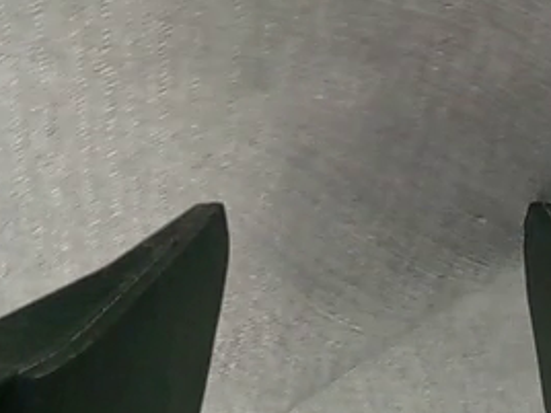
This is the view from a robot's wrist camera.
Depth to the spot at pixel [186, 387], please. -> 0.126 m.
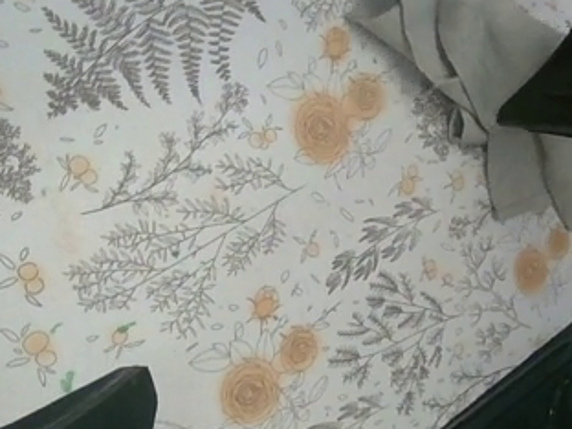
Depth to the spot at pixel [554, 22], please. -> 0.581 m.
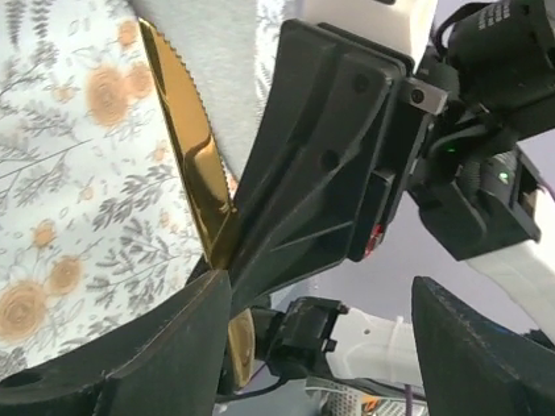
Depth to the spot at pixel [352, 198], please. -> 0.233 m.
